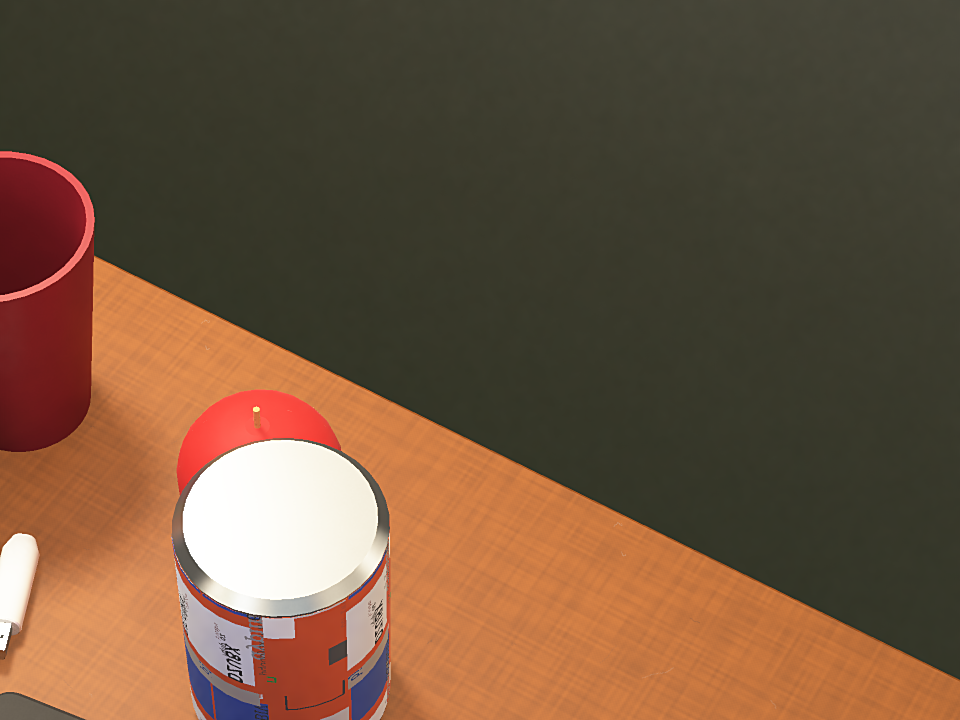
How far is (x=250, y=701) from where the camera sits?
86.6 centimetres

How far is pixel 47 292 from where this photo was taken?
2.988 feet

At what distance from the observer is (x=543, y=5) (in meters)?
1.318

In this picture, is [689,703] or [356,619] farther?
[689,703]

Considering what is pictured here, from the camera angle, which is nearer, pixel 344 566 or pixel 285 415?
pixel 344 566

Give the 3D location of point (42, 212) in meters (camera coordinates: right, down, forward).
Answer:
(-0.170, -0.057, 0.964)

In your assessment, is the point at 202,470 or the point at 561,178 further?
the point at 561,178

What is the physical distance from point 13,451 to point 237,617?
0.665 ft

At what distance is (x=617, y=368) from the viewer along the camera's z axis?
59.21 inches

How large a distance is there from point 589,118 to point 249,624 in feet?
1.948

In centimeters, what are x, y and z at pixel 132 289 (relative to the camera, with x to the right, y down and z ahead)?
(-14.6, -3.0, 104.6)

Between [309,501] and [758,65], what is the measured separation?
504 millimetres

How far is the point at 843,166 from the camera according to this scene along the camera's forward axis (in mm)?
1281

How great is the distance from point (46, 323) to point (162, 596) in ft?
0.375

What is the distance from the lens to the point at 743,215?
1.348 metres

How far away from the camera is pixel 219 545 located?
2.732 ft

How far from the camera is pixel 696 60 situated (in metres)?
1.285

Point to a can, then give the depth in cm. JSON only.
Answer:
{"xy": [284, 584], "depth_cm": 82.4}
